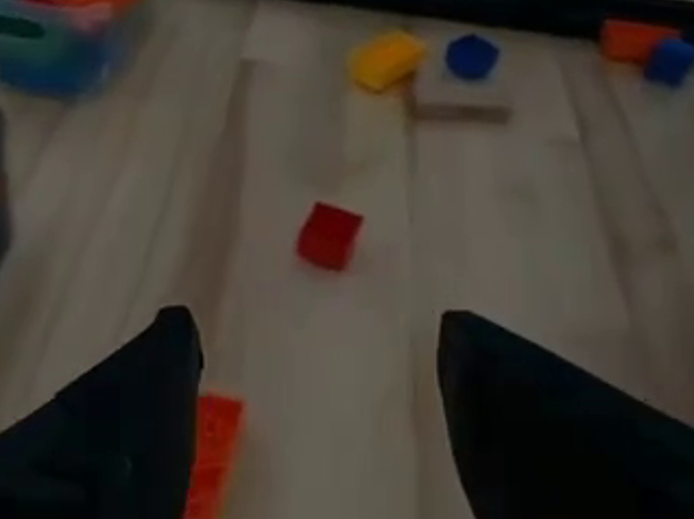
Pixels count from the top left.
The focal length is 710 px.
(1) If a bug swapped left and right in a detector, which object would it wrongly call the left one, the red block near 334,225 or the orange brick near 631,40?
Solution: the orange brick
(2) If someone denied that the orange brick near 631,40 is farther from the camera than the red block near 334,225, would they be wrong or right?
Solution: wrong
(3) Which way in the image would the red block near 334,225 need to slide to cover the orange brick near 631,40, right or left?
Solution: right
